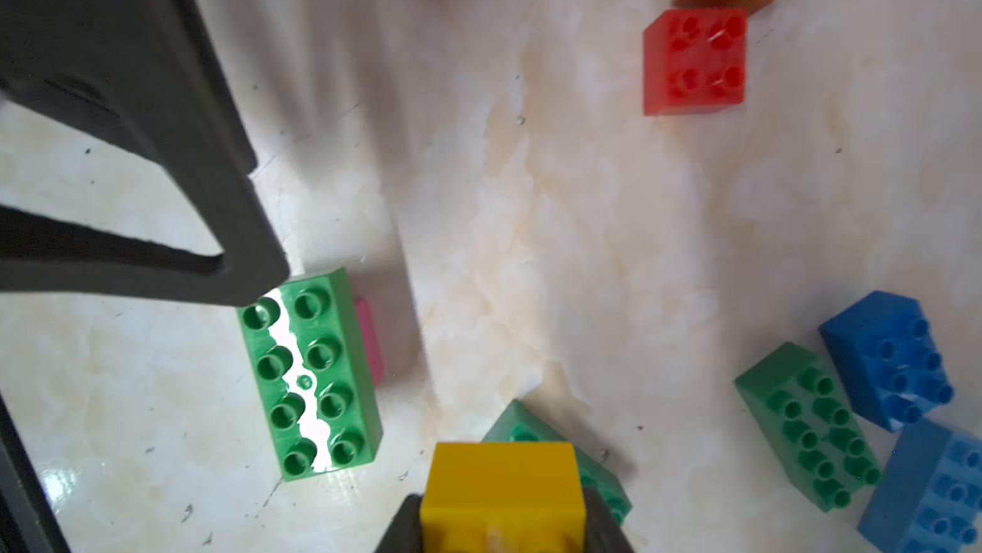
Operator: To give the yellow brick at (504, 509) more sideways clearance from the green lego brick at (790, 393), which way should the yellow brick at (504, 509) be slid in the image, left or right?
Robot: left
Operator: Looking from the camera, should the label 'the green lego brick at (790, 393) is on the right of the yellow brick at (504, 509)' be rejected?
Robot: no
